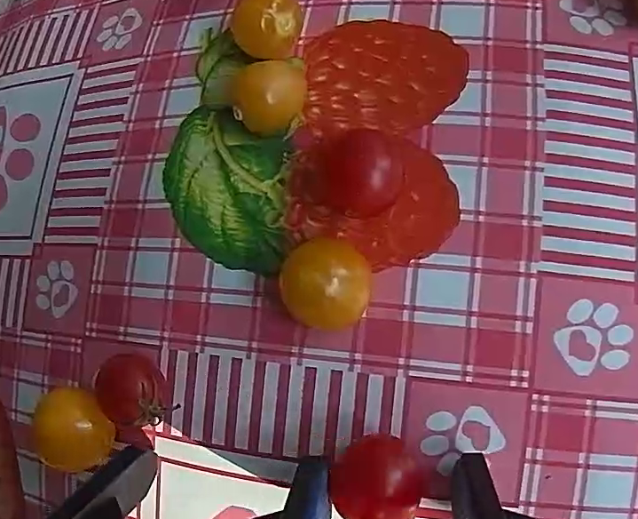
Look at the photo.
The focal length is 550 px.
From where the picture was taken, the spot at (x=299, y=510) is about 9.6 centimeters away.
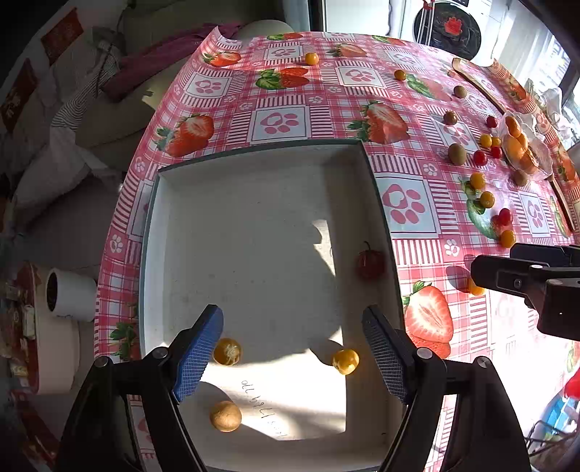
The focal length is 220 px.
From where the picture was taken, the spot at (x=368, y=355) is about 16.2 centimeters away.
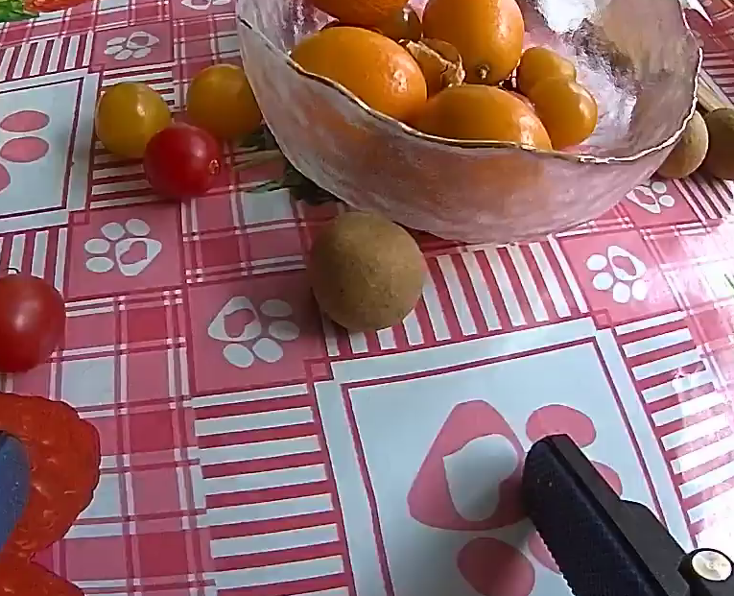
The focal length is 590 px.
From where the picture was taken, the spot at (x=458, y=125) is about 13.0 centimeters away.
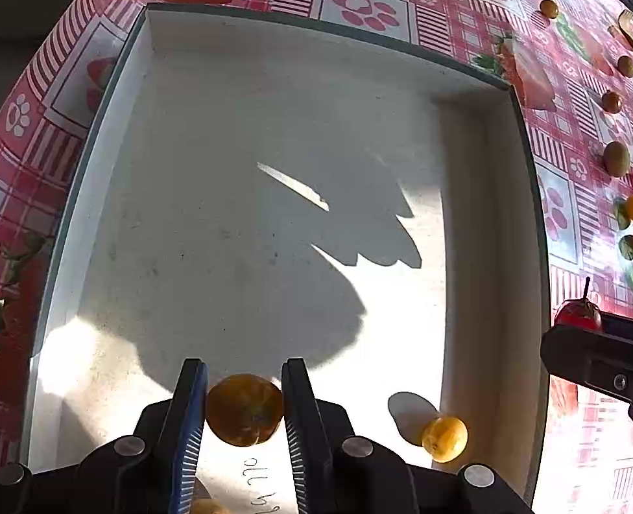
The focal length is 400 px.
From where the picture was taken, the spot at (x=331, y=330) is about 17.1 centimeters away.
